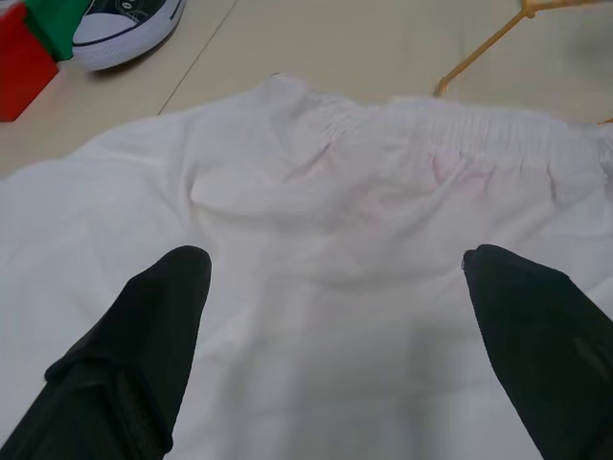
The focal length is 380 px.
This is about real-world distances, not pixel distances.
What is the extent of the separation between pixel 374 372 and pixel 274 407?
49mm

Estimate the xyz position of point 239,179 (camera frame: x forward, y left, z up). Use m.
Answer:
(0.252, 0.044, 0.035)

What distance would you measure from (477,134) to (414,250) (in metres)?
0.097

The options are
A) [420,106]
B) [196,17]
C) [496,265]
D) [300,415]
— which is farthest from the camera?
[196,17]

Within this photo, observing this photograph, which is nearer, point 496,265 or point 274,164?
point 496,265

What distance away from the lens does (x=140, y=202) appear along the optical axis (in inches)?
10.22

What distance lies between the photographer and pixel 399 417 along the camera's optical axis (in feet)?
0.534

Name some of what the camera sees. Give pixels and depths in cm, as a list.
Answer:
- gathered waistband [460,134]: 24.6 cm

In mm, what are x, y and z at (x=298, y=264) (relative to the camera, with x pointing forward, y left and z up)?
(215, 5, -18)

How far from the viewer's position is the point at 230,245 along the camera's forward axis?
0.227 m

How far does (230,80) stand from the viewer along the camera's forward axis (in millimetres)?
356

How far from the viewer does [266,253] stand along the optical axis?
8.71 inches

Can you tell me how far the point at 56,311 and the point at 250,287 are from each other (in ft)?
0.385

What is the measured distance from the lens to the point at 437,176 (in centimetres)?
23.1

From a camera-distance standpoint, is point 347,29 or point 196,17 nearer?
point 347,29

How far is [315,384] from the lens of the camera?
17.7 cm

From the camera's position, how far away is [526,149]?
231mm

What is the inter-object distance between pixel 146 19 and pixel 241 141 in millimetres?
251
